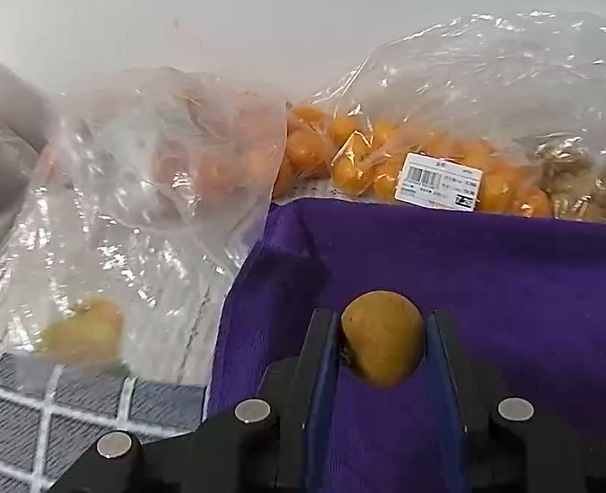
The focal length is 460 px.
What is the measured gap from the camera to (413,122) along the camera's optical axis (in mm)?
326

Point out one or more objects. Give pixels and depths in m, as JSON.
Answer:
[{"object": "brown kiwi", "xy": [382, 336], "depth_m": 0.113}, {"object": "purple cloth", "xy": [507, 286], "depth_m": 0.265}]

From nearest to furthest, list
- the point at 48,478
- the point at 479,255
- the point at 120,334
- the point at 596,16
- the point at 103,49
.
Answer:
1. the point at 48,478
2. the point at 120,334
3. the point at 479,255
4. the point at 596,16
5. the point at 103,49

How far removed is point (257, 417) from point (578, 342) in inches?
9.00

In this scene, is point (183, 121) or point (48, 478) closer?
point (48, 478)

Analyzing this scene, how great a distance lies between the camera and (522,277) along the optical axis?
26.8 centimetres

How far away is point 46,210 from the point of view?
246 mm

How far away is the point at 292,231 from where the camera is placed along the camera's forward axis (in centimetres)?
25.9

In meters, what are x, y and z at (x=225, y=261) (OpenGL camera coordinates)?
(-0.045, -0.009, -0.264)

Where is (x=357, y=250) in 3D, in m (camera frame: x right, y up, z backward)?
(0.032, -0.003, -0.271)

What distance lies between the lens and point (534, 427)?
66 millimetres

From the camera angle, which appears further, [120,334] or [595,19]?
[595,19]

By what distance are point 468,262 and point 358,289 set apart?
0.237ft

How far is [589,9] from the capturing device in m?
0.295

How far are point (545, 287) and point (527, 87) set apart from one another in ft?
0.536

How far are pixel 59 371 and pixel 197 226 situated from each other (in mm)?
117

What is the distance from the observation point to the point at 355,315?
11.8 centimetres

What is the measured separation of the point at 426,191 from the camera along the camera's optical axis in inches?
12.24
